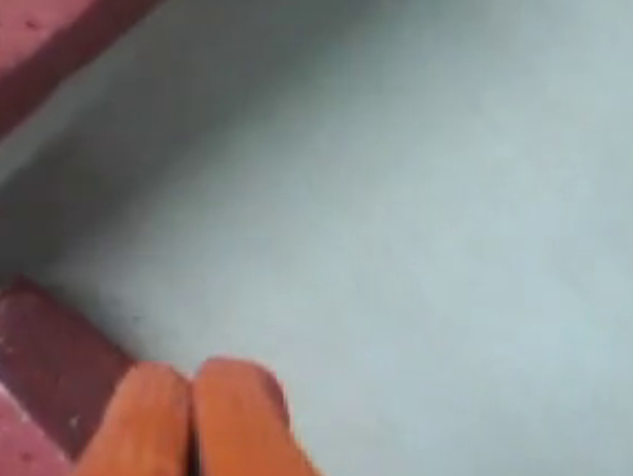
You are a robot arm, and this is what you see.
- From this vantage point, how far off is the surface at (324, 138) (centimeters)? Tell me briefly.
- It's 19.1cm away.
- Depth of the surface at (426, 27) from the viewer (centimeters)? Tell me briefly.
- Somewhere near 18.6cm.
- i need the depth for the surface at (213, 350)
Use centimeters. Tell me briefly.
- That's 20.2cm.
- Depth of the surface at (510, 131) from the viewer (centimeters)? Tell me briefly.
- Maybe 18.9cm.
